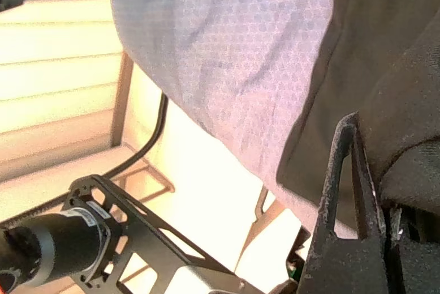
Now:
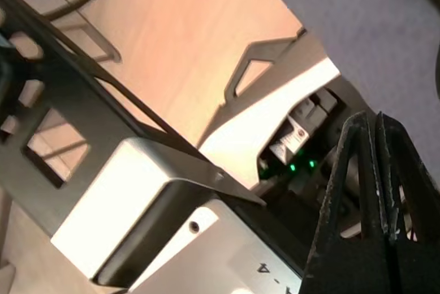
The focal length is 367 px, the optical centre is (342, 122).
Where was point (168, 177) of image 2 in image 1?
[208, 290]
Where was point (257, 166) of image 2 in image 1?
[284, 272]
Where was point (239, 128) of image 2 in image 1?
[267, 241]
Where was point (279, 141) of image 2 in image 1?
[299, 248]
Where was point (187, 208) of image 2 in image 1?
out of view
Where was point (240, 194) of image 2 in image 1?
out of view
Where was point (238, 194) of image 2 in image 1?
out of view
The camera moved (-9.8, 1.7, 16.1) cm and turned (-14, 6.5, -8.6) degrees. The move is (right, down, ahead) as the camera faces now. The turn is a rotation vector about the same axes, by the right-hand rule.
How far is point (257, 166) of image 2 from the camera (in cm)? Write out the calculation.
In image 1: (284, 272)
Lens distortion: small
Corrected for the turn = (284, 272) rotated by (14, -6.5, 8.6) degrees = (231, 165)
Shift in x = 231 - 257 = -26 px
Pixels from centre = 231 - 342 = -111 px
Depth = (focal length * move right - pixels from centre * move ahead) / shift = (367 * (-9.8) - (-111) * 16.1) / (-26) = (-3596.6 - (-1787.1)) / (-26) = -1809.5 / (-26) = 69.6 cm
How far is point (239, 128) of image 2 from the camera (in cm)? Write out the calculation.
In image 1: (267, 241)
Lens distortion: small
Corrected for the turn = (267, 241) rotated by (14, -6.5, 8.6) degrees = (216, 135)
Shift in x = 216 - 239 = -23 px
Pixels from centre = 216 - 342 = -126 px
Depth = (focal length * move right - pixels from centre * move ahead) / shift = (367 * (-9.8) - (-126) * 16.1) / (-23) = (-3596.6 - (-2028.6)) / (-23) = -1568 / (-23) = 68.2 cm
